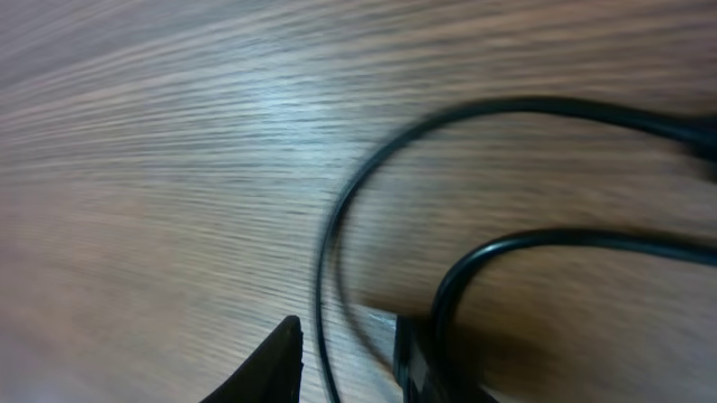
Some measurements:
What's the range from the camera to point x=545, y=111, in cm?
Around 7.0 centimetres
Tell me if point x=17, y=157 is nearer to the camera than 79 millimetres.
No
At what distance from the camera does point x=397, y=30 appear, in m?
Around 0.081 metres
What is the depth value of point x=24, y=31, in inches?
Around 6.4 inches
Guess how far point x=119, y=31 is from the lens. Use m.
Around 0.130 metres
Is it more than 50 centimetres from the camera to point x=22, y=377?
No
